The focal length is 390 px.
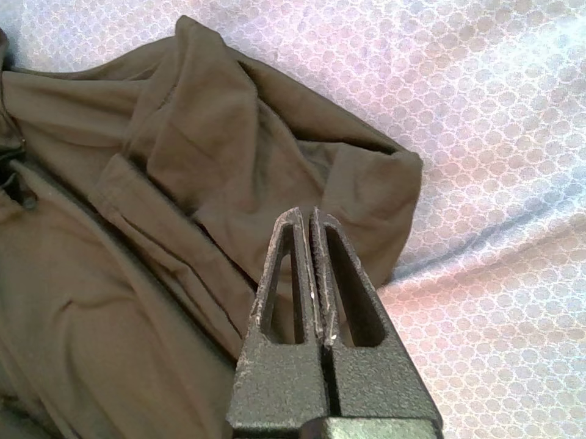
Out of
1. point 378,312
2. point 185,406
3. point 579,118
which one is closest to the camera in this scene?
point 378,312

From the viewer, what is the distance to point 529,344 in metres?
0.202

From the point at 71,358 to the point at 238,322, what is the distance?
15.6 centimetres

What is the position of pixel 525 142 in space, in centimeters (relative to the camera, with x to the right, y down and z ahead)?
(11.2, -3.7, 19.4)

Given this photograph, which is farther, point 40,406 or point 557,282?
point 40,406

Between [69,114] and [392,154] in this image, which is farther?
[69,114]

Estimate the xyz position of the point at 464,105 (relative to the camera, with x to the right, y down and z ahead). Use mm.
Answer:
(86, -57, 200)

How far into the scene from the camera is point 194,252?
0.242 meters

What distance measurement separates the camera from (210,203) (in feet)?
0.787

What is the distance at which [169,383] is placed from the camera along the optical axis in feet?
0.869

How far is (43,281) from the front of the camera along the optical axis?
29.8cm

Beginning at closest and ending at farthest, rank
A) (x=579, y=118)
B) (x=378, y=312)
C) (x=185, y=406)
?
(x=378, y=312)
(x=579, y=118)
(x=185, y=406)

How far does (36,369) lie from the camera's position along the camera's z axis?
30.1 centimetres

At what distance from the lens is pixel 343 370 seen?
0.074 m

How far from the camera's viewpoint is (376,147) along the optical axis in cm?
21.1

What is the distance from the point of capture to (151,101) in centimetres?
24.6

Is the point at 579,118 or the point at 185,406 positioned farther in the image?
the point at 185,406

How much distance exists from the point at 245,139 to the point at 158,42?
3.55 inches

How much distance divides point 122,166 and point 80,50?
9.7 cm

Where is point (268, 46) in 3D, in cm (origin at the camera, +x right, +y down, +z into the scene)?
(-1.4, -10.0, 22.6)

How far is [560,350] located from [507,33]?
0.509 feet

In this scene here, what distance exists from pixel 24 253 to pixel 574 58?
376mm
